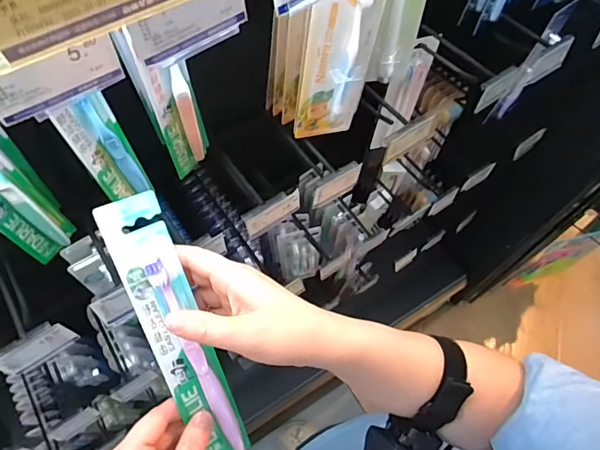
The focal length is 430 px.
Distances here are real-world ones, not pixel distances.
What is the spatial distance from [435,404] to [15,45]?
34.0cm

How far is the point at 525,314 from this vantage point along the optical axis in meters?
1.679

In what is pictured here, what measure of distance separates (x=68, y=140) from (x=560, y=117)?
0.930 metres

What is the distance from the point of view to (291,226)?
841 mm

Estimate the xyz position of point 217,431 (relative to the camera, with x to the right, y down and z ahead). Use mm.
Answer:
(-66, 165, 341)

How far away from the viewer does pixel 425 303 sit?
154.4 cm

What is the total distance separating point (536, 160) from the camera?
1.020 meters

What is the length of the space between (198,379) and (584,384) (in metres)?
0.297

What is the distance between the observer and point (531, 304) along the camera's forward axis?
1.727 metres

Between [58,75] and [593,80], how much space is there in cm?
91.4

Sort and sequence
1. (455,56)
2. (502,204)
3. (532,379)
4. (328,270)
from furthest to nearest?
(502,204), (328,270), (455,56), (532,379)

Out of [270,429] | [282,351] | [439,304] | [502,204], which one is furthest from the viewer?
[439,304]

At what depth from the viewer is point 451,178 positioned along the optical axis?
3.826 ft

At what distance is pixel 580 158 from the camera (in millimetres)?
916

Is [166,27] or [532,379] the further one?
[532,379]

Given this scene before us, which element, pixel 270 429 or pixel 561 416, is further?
pixel 270 429

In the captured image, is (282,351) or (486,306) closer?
(282,351)

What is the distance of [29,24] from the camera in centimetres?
12.9

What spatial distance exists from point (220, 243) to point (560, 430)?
1.063ft

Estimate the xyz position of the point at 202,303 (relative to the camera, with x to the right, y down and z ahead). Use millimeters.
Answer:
(-78, 63, 344)

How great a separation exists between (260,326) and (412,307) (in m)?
1.363

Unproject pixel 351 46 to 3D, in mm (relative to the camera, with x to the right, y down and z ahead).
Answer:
(45, -157, 388)

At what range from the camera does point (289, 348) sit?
289mm
